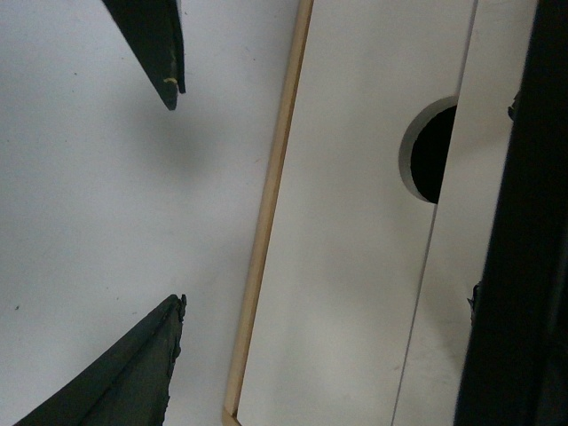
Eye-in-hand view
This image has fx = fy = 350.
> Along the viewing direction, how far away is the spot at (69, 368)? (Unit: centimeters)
approximately 17 centimeters
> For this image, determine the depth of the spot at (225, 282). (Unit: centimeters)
approximately 21 centimeters
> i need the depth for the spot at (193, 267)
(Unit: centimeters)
approximately 20 centimeters
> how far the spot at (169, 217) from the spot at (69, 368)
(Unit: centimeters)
approximately 9 centimeters
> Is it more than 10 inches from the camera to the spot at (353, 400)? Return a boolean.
false
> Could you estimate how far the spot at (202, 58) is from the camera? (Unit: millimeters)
approximately 192 millimeters
